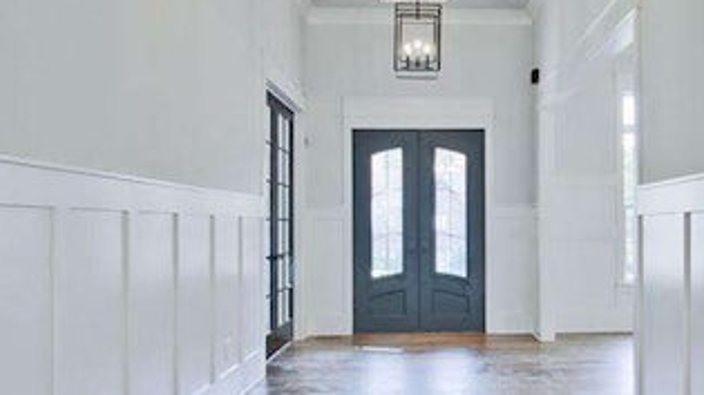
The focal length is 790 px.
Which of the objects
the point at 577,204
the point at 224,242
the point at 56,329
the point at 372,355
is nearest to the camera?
the point at 56,329

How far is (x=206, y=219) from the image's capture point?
430cm

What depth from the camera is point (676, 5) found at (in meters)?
3.11

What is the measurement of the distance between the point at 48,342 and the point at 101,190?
24.3 inches

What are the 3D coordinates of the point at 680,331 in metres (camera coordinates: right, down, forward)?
(1.29, 0.53, 2.95)

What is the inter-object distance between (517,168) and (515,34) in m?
1.36

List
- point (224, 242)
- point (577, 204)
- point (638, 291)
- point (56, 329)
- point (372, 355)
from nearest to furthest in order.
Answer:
point (56, 329) < point (638, 291) < point (224, 242) < point (372, 355) < point (577, 204)

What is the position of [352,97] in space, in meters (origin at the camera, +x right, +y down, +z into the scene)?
(0.02, -1.00, 7.95)

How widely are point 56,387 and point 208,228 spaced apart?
1.80 metres

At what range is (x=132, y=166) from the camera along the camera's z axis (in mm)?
3395

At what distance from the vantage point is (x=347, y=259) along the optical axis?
26.0 ft

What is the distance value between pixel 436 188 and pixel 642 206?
4.42m

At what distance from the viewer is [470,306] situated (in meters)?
7.88

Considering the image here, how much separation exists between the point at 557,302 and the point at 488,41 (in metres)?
2.71

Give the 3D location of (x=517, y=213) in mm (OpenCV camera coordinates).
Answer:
(1668, 157, 7756)

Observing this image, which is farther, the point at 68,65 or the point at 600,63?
the point at 600,63

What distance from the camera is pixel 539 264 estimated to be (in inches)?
290

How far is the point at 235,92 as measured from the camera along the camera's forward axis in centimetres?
522

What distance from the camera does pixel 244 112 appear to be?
5446 millimetres

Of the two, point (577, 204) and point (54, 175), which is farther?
point (577, 204)

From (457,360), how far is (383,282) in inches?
75.6

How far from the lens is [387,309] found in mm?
7971

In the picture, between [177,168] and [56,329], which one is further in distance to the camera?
[177,168]
